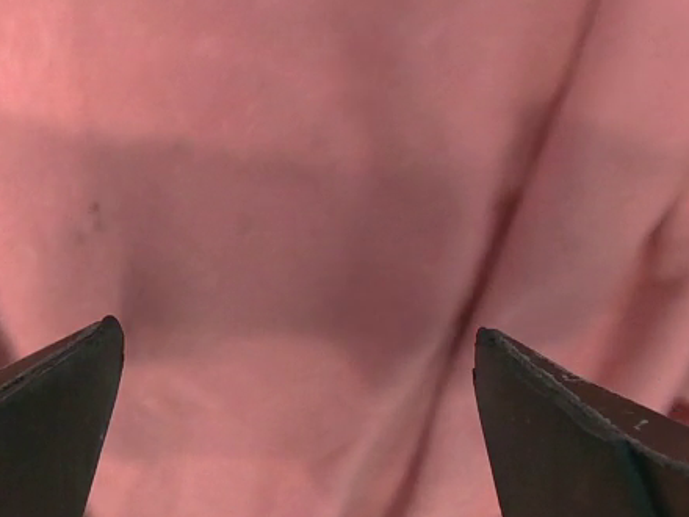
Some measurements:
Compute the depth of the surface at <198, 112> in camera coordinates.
137 mm.
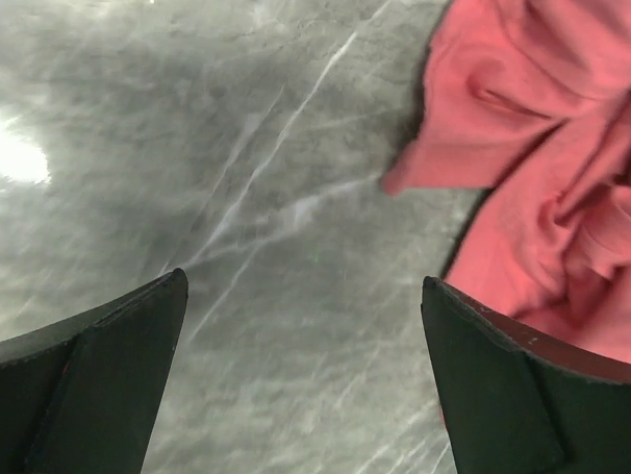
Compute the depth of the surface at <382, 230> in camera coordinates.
202 mm.
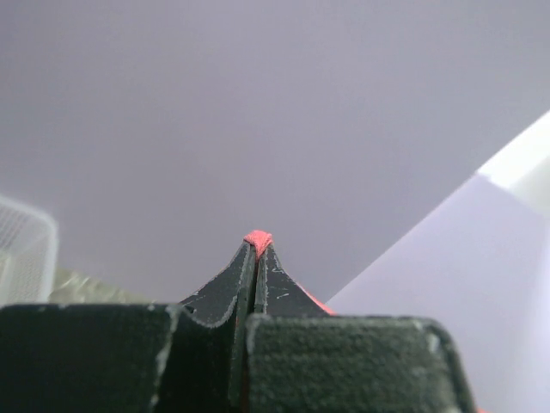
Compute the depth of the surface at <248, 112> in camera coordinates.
693 mm.
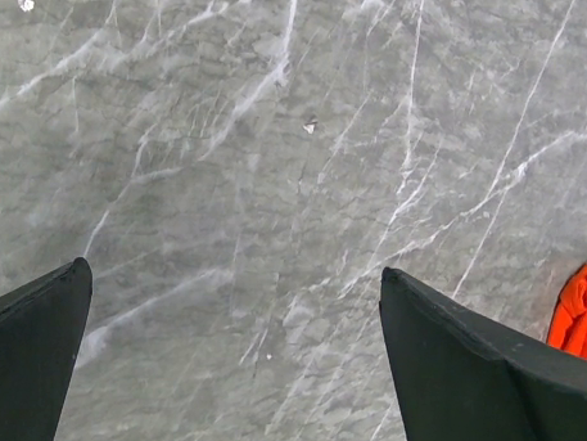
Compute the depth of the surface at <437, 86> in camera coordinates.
387 mm.
